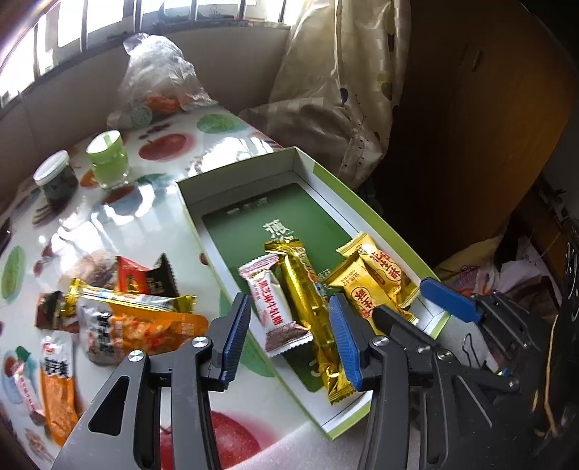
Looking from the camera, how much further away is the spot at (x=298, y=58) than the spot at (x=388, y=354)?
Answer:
41 centimetres
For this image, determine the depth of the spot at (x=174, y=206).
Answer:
22 centimetres
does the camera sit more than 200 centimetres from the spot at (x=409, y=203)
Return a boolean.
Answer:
false
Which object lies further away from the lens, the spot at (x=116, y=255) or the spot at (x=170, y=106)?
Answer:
the spot at (x=170, y=106)
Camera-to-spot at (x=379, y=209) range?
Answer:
76 centimetres
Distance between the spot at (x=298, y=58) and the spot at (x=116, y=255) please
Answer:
66 centimetres
